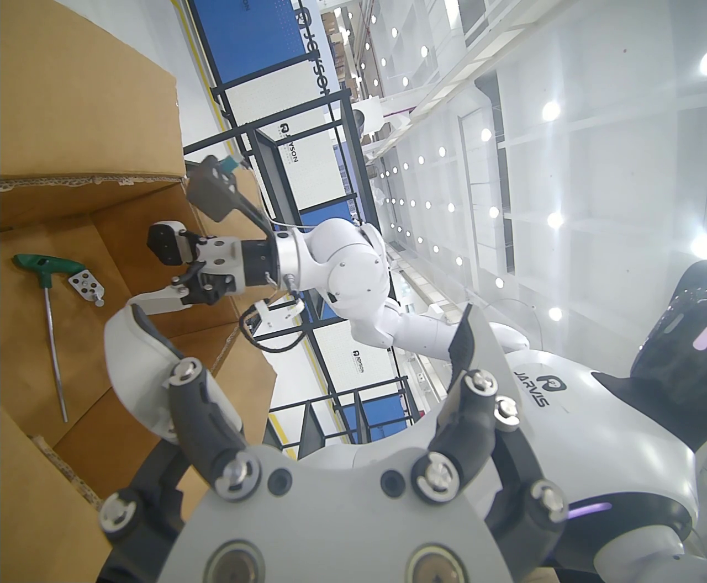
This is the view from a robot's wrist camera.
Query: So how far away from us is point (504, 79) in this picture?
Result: Roughly 3.987 m from the viewpoint.
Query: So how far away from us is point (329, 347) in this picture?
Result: Roughly 3.447 m from the viewpoint.
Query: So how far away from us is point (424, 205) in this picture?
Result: Roughly 6.619 m from the viewpoint.
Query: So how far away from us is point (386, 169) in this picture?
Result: Roughly 6.698 m from the viewpoint.
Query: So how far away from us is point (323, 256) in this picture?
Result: Roughly 0.324 m from the viewpoint.
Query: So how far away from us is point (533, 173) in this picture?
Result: Roughly 4.147 m from the viewpoint.
